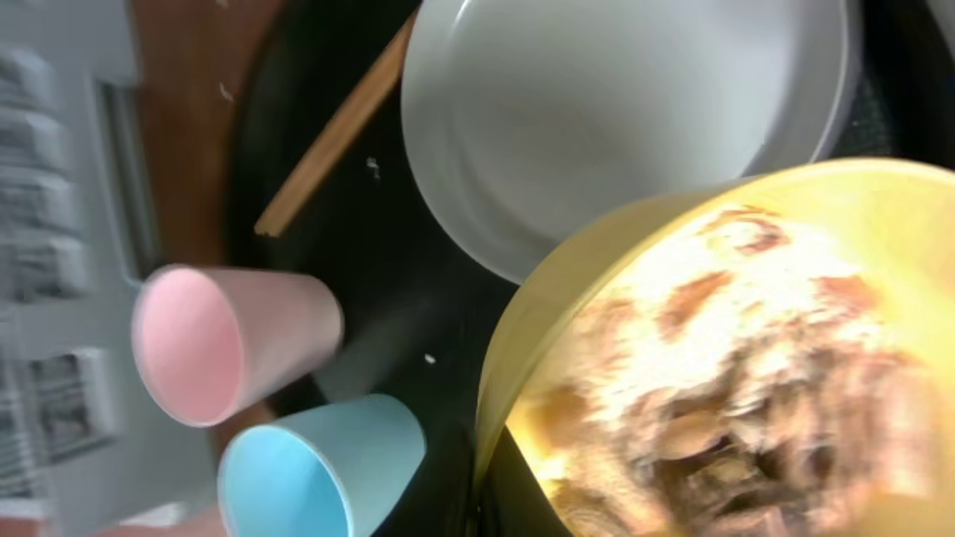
Prompt: Determine the physical width of the pink cup near <214, 336>. Don't use digits.
Response: sixty-nine millimetres

Prompt: What distance is the pink cup near <214, 336> from the camera at? Don't use digits.
Response: two hundred sixty-five millimetres

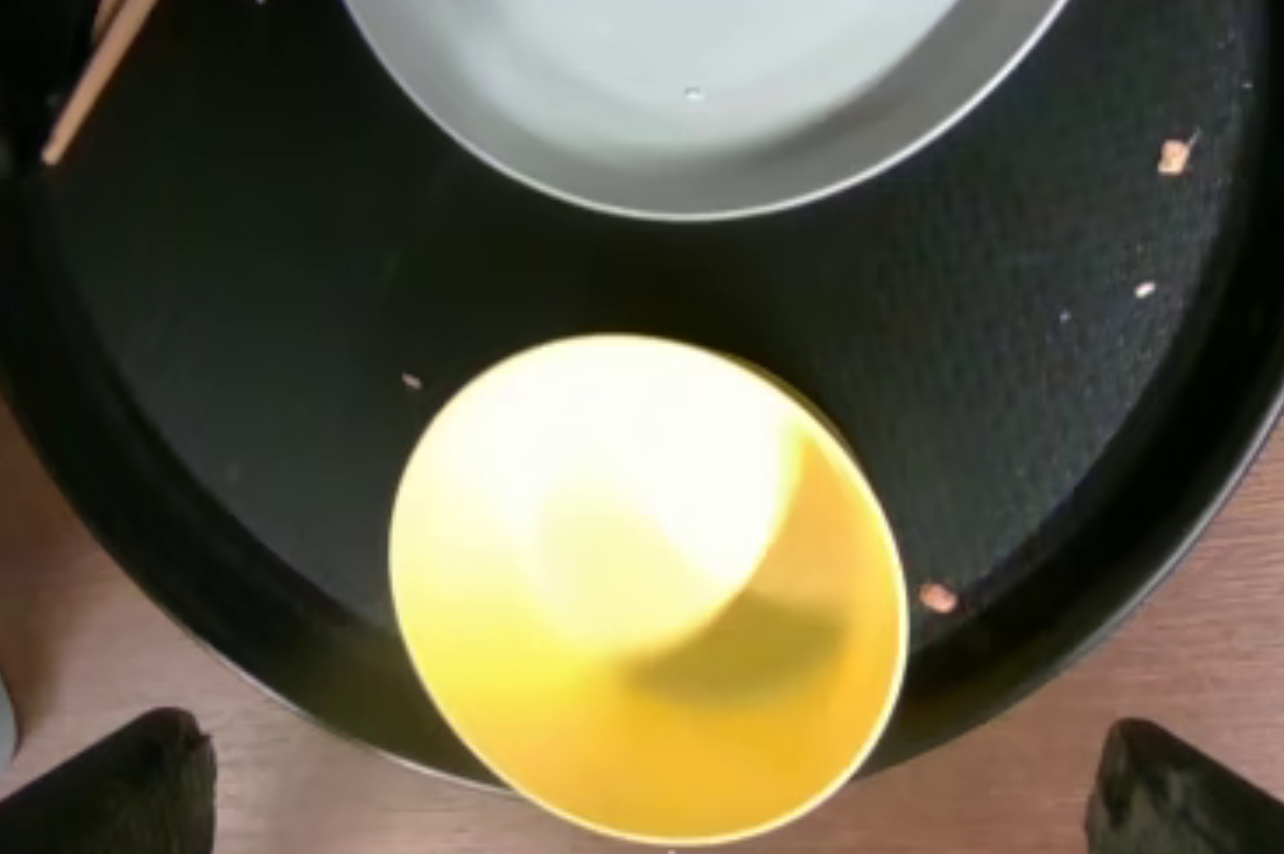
Prompt: Determine the physical width of the yellow bowl. Don't use digits.
Response: one hundred twenty millimetres

Prompt: What distance is the yellow bowl from the camera at? Don't use digits.
Response: two hundred ninety-five millimetres

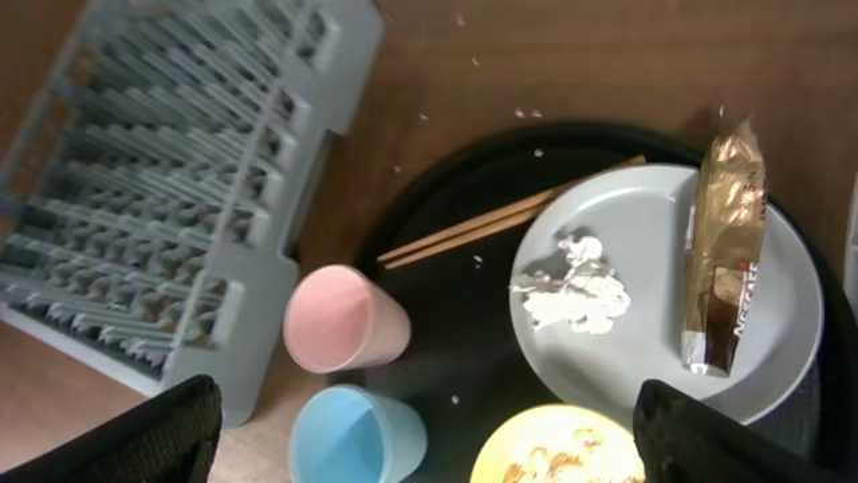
Prompt: What distance is the wrapper from the camera at? Don't use digits.
Response: two hundred seventy-four millimetres

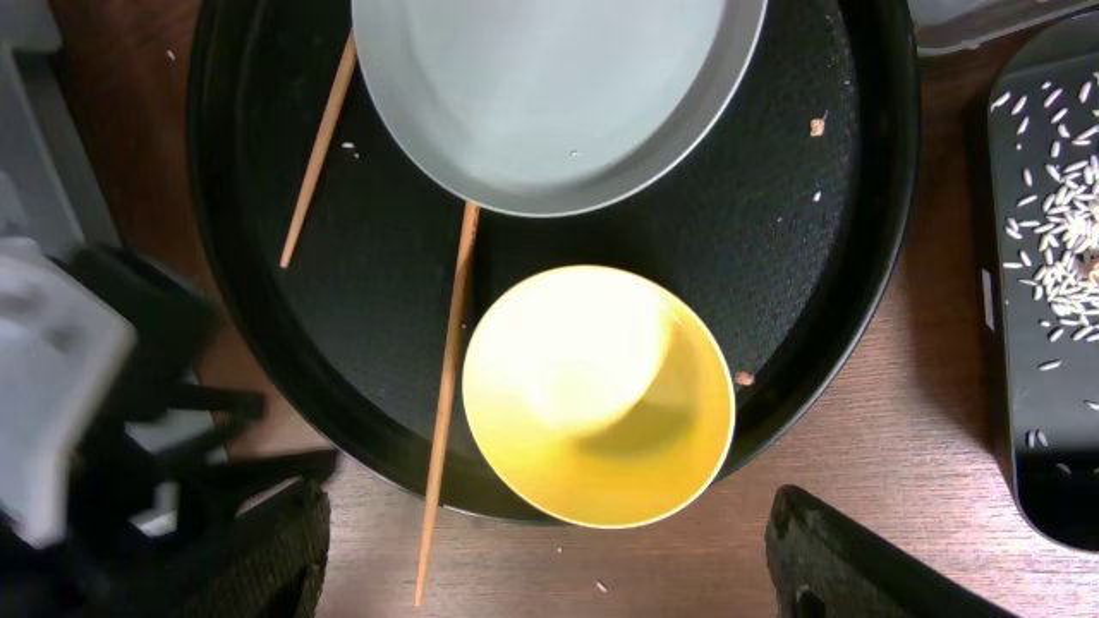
Prompt: What distance is the yellow bowl from the camera at? Don't use digits.
Response: two hundred eighty-six millimetres

